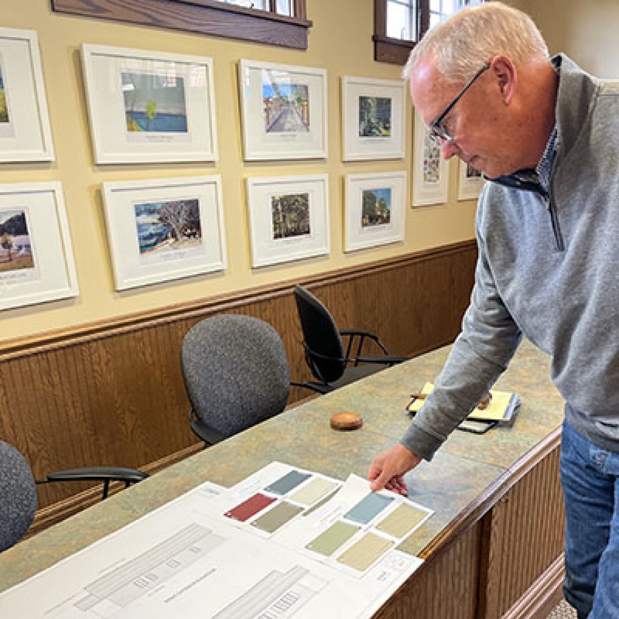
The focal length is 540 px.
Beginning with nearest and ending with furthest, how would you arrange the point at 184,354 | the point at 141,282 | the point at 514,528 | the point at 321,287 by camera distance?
the point at 514,528 → the point at 184,354 → the point at 141,282 → the point at 321,287

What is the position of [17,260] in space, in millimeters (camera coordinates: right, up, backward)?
(-1119, 189, -2062)

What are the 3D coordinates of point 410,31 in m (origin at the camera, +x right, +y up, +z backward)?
(0.69, 1.88, -3.64)

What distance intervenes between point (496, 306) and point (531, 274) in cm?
19

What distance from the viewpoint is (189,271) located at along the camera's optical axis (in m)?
2.60

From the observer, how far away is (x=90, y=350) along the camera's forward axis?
91.0 inches

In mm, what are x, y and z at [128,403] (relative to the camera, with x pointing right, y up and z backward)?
(-835, -431, -2479)

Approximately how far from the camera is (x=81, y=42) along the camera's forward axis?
2096 millimetres

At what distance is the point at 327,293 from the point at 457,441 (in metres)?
1.97

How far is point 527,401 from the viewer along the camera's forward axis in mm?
1604

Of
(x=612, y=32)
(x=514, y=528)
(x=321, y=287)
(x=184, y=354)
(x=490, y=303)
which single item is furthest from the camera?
(x=612, y=32)

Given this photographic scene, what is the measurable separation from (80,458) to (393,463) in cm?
171

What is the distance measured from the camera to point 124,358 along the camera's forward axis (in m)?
2.43

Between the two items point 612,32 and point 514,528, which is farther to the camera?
point 612,32

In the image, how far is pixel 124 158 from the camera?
2266mm

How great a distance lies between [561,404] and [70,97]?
2.08m

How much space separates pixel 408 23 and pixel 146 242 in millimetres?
2444

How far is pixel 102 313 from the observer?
234cm

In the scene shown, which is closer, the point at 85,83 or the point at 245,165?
the point at 85,83

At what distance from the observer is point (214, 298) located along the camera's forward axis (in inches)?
107

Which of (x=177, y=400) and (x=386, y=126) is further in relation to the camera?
(x=386, y=126)

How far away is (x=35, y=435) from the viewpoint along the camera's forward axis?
2203 mm

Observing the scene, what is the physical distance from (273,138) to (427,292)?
184 cm
